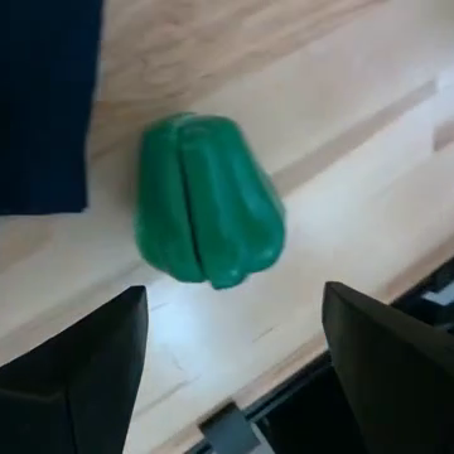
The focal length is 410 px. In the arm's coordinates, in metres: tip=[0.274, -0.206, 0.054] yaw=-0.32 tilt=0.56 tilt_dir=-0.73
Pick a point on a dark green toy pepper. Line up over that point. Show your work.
Dark green toy pepper: pixel (207, 217)
Going straight down, the gripper lands at: (209, 277)
Gap right in the picture ~ 0.003 m
Gap up in the picture ~ 0.016 m
Picture right, in the arm's axes = (cos(yaw), sin(yaw)) = (cos(-0.32), sin(-0.32)) = (0.949, -0.315)
Picture up, in the arm's axes = (-sin(yaw), cos(yaw)) = (0.315, 0.949)
Move = gap right * picture right + gap up * picture up = 0.003 * (0.949, -0.315) + 0.016 * (0.315, 0.949) = (0.008, 0.014) m
Target = tip + move = (0.274, -0.206) + (0.008, 0.014) = (0.282, -0.192) m
Distance to move = sqrt(0.008**2 + 0.014**2) = 0.016 m
Lined up before the move (within 0.02 m)? 0.016 < 0.02, so yes
